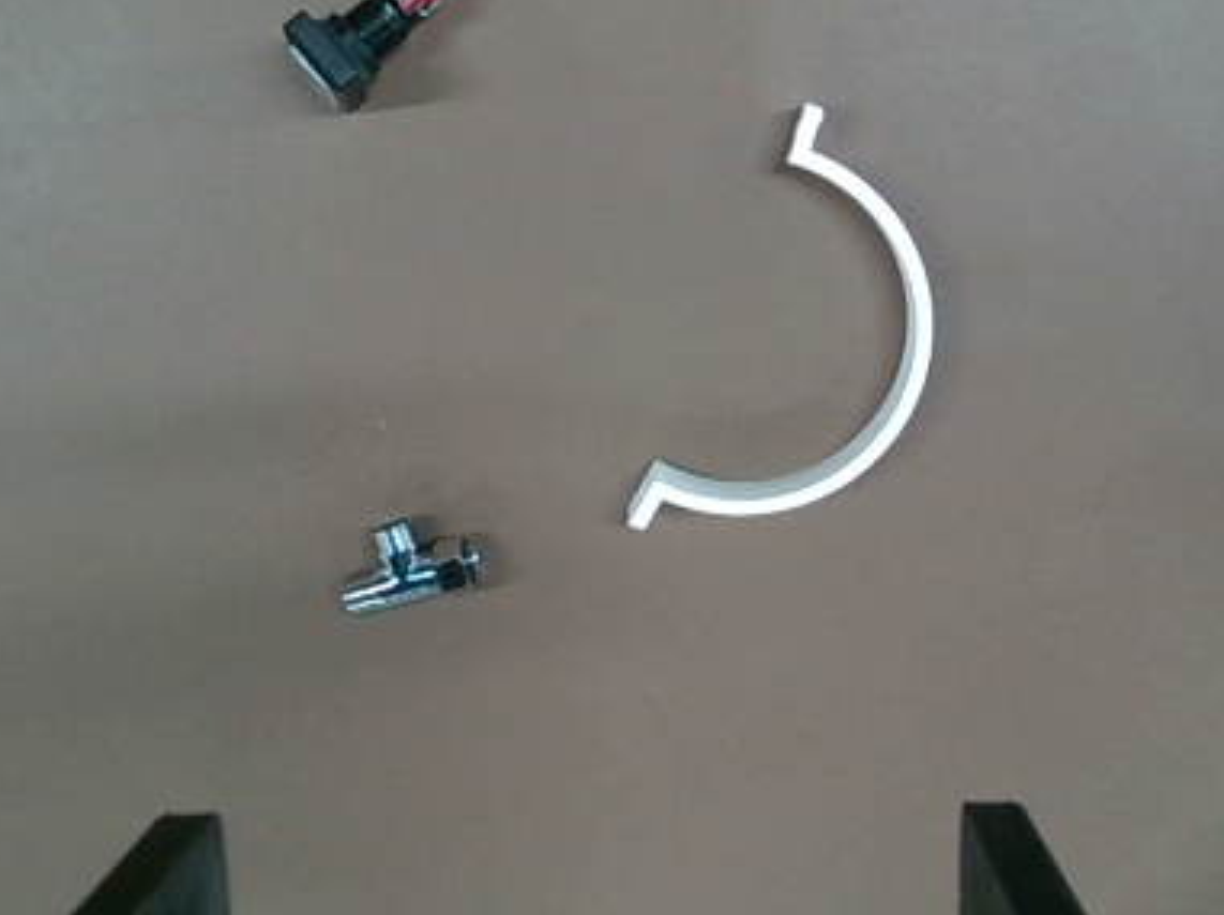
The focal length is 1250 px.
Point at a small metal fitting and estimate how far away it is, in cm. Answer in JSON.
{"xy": [416, 569], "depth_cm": 54.6}
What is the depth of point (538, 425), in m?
0.549
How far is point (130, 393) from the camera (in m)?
0.547
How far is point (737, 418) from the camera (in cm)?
54.9
